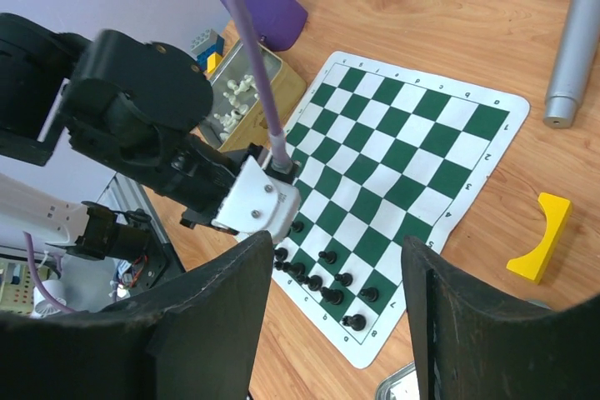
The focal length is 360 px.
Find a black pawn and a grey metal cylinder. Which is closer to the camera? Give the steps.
Black pawn: pixel (354, 321), depth ≈ 38.1 cm
Grey metal cylinder: pixel (582, 22), depth ≈ 33.8 cm
Comparison: 33.8 < 38.1
Answer: grey metal cylinder
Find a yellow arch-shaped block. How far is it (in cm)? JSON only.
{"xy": [528, 266], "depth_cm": 29.8}
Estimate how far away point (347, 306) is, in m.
0.404
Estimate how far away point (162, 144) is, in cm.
23.1
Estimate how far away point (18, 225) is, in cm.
47.2
